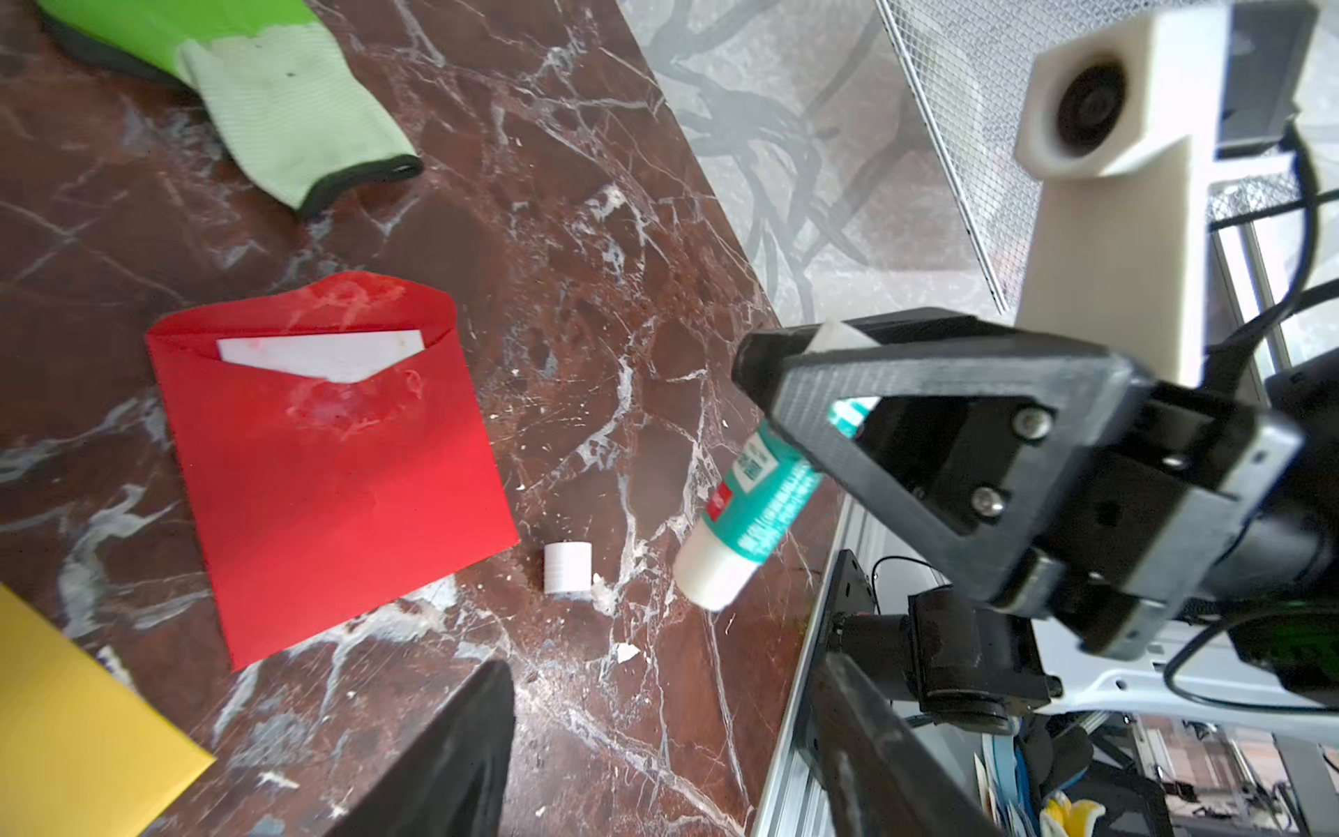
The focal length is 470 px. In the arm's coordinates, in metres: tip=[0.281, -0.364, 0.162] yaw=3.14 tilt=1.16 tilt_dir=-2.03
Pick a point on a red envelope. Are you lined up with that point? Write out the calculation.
Red envelope: pixel (335, 469)
Going straight down, the gripper lands at: (400, 685)
Error right in the image: about -0.046 m
Error up in the image: about 0.071 m
Image right, in the arm's axes = (cos(yaw), sin(yaw)) = (cos(3.14), sin(3.14)) = (-1.000, 0.002)
Image up, in the arm's axes = (-sin(yaw), cos(yaw)) = (-0.002, -1.000)
Move = error right * image right + error up * image up = -0.046 * (-1.000, 0.002) + 0.071 * (-0.002, -1.000) = (0.046, -0.071) m
New position = tip + move = (0.281, -0.364) + (0.046, -0.071) = (0.327, -0.435) m
Distance to move = sqrt(0.046^2 + (-0.071)^2) = 0.085 m
Lined up (within 0.02 m)? 0.085 >= 0.02, so no
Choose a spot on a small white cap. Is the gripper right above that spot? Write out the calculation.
Small white cap: pixel (568, 569)
Going straight down, the gripper lands at: (400, 685)
Error right in the image: about 0.059 m
Error up in the image: about 0.047 m
Image right, in the arm's axes = (cos(yaw), sin(yaw)) = (cos(3.14), sin(3.14)) = (-1.000, 0.002)
Image up, in the arm's axes = (-sin(yaw), cos(yaw)) = (-0.002, -1.000)
Move = error right * image right + error up * image up = 0.059 * (-1.000, 0.002) + 0.047 * (-0.002, -1.000) = (-0.059, -0.047) m
New position = tip + move = (0.281, -0.364) + (-0.059, -0.047) = (0.222, -0.411) m
Distance to move = sqrt((-0.059)^2 + (-0.047)^2) = 0.075 m
Lined up (within 0.02 m)? 0.075 >= 0.02, so no
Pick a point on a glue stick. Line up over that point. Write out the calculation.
Glue stick: pixel (752, 501)
Going straight down, the gripper lands at: (400, 685)
Error right in the image: about 0.029 m
Error up in the image: about 0.041 m
Image right, in the arm's axes = (cos(yaw), sin(yaw)) = (cos(3.14), sin(3.14)) = (-1.000, 0.002)
Image up, in the arm's axes = (-sin(yaw), cos(yaw)) = (-0.002, -1.000)
Move = error right * image right + error up * image up = 0.029 * (-1.000, 0.002) + 0.041 * (-0.002, -1.000) = (-0.029, -0.041) m
New position = tip + move = (0.281, -0.364) + (-0.029, -0.041) = (0.252, -0.405) m
Distance to move = sqrt((-0.029)^2 + (-0.041)^2) = 0.050 m
Lined up before moving (within 0.02 m)? 0.050 >= 0.02, so no
